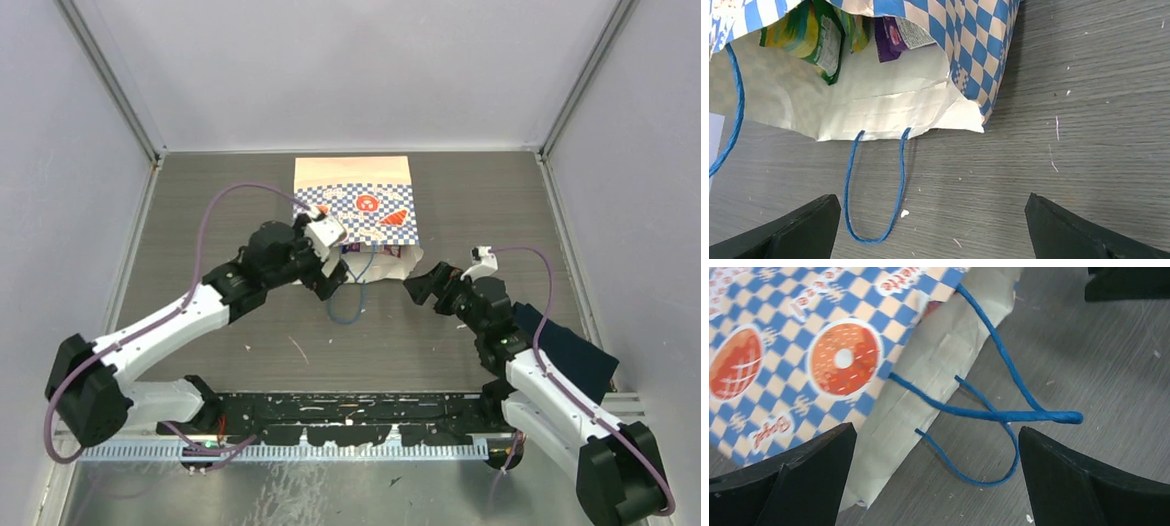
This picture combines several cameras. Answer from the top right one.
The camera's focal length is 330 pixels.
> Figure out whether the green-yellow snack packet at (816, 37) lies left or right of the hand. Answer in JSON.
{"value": "left"}
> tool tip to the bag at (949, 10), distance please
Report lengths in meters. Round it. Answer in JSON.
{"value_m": 0.10}
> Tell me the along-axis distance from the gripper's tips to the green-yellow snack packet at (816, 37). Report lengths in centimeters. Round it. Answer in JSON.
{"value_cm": 26}
